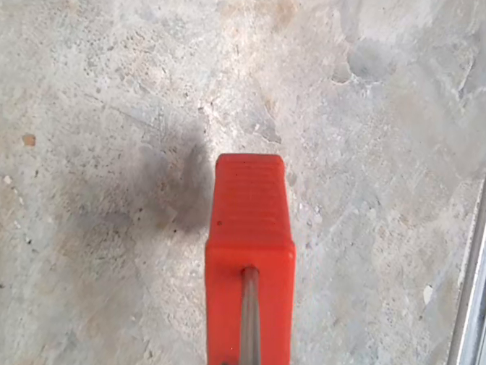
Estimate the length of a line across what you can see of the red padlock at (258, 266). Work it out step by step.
Actual size ≈ 2.0 cm
Edges: (204, 264), (295, 269)
Apparent size = sqrt((295 - 204)^2 + (269 - 264)^2) = 91 px
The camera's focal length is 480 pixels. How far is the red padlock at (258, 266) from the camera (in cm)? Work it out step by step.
Distance = focal length * actual size / apparent size = 480 * 2.0 / 91 = 10.5 cm
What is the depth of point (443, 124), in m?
0.226
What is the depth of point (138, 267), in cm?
16.5
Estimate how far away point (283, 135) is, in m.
0.185
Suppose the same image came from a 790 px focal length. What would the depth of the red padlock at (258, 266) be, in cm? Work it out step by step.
Distance = focal length * actual size / apparent size = 790 * 2.0 / 91 = 17.4 cm
